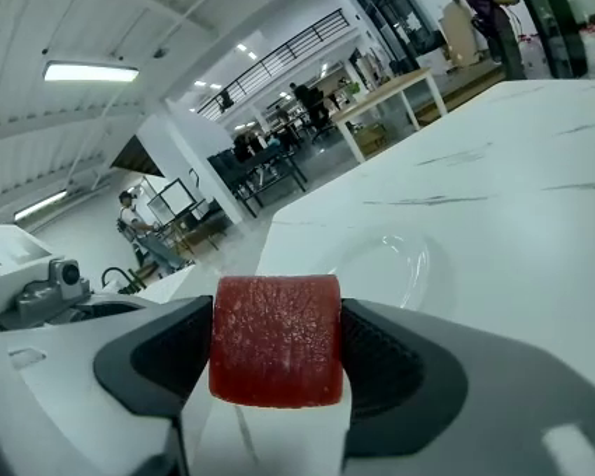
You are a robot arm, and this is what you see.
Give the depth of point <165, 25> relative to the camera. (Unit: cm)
~140.4cm
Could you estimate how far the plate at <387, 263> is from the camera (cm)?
~21.1cm
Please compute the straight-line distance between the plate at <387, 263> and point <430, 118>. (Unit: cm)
~295.3cm
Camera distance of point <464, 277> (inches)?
~6.1in
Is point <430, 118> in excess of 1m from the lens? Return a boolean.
true
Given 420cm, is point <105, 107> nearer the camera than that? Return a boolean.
true
